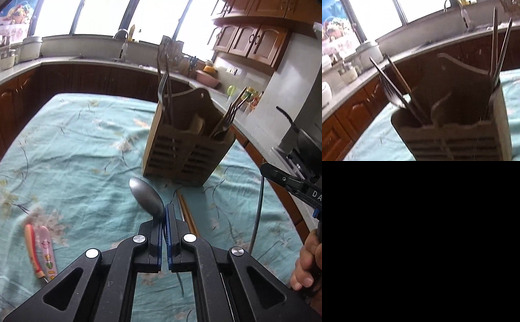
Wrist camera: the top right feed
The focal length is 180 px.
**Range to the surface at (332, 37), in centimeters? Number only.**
187

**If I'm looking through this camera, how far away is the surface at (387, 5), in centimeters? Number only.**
200

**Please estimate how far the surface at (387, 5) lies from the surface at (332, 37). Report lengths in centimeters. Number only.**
71

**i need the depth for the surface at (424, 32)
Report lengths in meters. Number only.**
1.88

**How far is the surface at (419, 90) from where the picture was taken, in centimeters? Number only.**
26

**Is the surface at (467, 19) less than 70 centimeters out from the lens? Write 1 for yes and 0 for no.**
0

